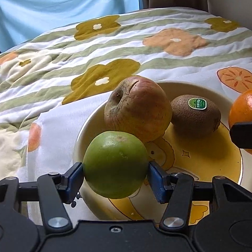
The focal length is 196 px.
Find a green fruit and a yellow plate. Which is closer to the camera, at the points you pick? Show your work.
Green fruit: at (115, 163), depth: about 12.5 cm
Yellow plate: at (250, 176), depth: about 14.9 cm
Compare the depths: 12.5 < 14.9
Answer: green fruit
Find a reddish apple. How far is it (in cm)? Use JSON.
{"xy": [138, 107], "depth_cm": 17.2}
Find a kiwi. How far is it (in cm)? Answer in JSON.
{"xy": [195, 115], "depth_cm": 19.3}
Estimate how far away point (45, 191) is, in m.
0.085
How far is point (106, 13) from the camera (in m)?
1.346
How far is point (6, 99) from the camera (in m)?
0.698
